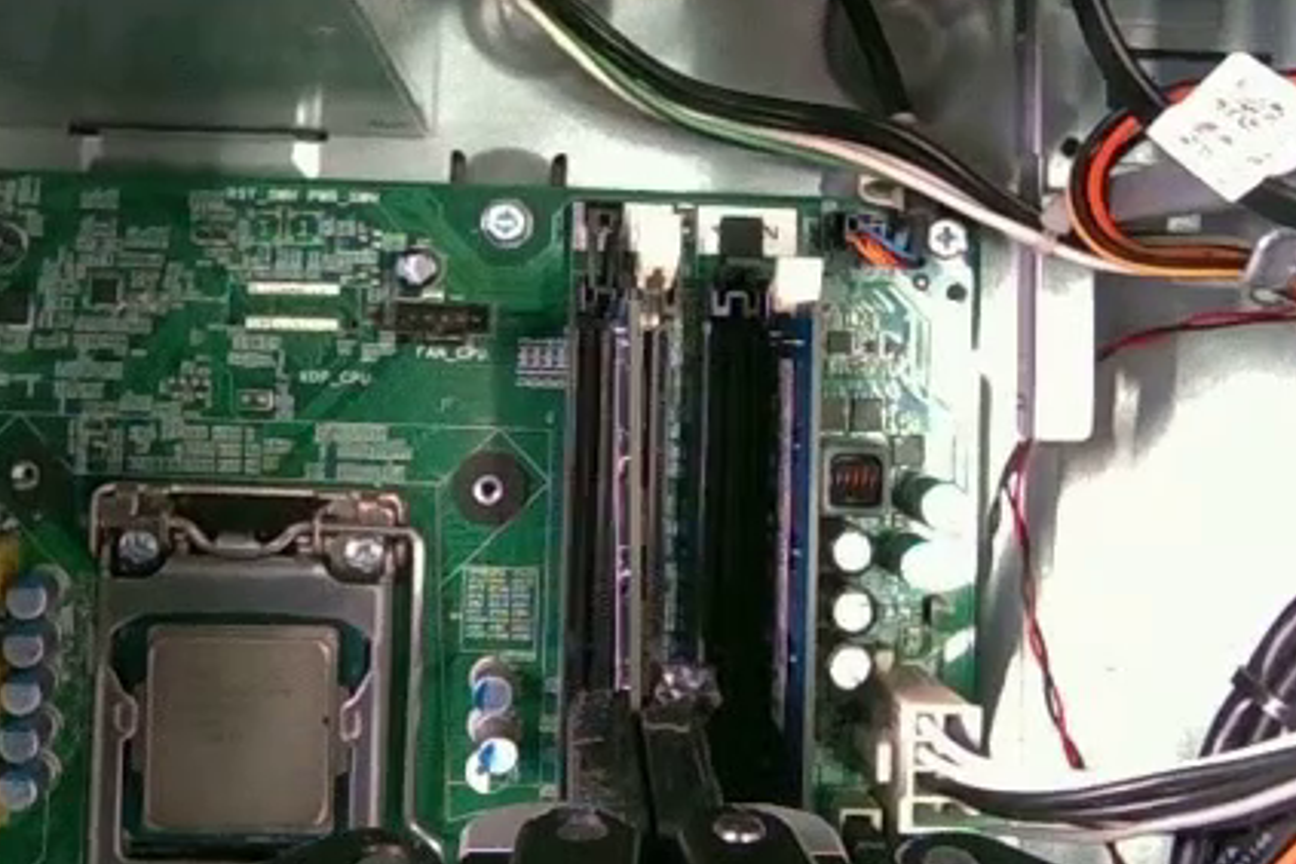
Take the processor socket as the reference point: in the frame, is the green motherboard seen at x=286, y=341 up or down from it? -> up
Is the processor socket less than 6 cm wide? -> yes
